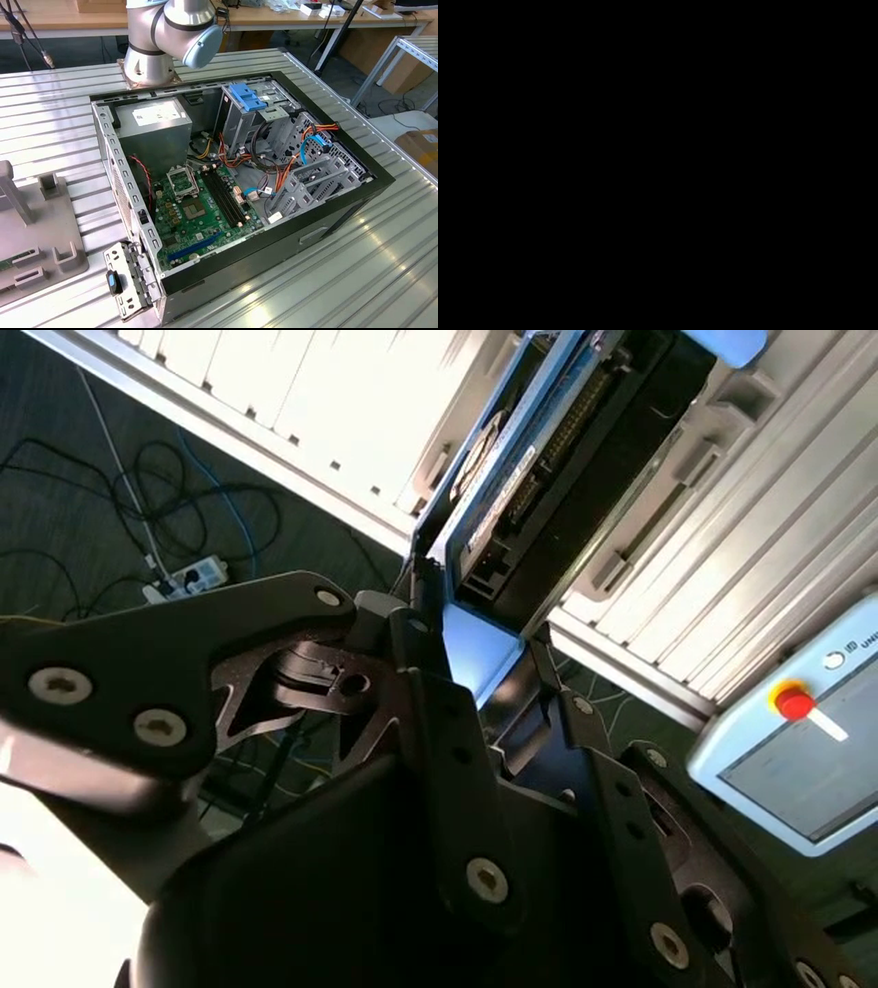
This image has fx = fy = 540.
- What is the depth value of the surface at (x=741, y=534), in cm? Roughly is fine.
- 47 cm
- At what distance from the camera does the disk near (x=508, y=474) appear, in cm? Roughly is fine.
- 14 cm
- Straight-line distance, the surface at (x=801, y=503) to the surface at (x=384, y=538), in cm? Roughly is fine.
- 36 cm
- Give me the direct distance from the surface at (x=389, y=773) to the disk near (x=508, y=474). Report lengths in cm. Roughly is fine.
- 9 cm
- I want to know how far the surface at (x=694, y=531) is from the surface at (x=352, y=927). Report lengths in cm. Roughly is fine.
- 50 cm
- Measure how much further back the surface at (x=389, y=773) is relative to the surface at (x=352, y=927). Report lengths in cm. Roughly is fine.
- 2 cm
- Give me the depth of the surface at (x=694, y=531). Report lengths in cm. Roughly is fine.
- 48 cm
